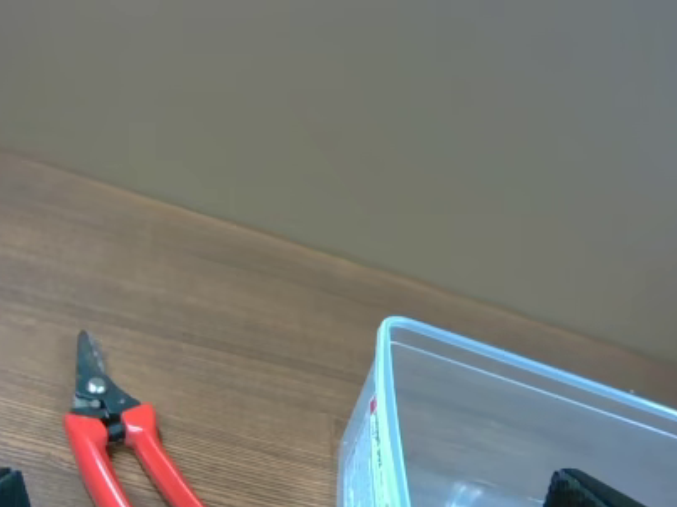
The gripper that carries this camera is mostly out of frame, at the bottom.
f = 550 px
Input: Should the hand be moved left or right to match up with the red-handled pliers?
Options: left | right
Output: left
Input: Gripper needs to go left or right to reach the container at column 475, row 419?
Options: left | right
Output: right
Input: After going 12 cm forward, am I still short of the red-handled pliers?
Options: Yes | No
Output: Yes
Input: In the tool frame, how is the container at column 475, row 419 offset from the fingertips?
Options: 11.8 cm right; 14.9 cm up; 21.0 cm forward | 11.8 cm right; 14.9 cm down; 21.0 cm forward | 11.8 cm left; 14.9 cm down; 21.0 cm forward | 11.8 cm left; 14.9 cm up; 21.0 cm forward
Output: 11.8 cm right; 14.9 cm down; 21.0 cm forward
